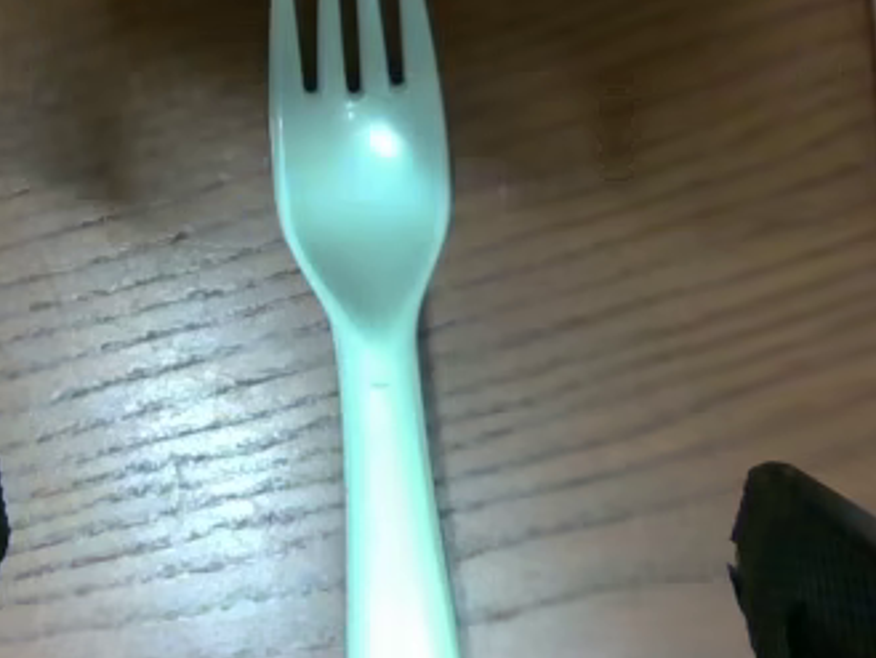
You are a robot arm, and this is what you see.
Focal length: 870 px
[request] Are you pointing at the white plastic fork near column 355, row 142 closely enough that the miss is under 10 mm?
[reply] No
